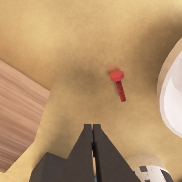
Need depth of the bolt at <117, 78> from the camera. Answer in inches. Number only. 4.8
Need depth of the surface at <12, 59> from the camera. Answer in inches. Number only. 4.6
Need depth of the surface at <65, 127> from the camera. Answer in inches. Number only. 6.3
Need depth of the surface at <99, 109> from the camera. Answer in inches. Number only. 5.9
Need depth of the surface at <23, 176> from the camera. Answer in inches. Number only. 7.8
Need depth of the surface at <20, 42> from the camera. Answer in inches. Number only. 4.4
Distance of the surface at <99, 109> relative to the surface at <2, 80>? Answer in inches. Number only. 3.6
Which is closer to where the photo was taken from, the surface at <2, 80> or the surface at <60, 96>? surface at <2, 80>
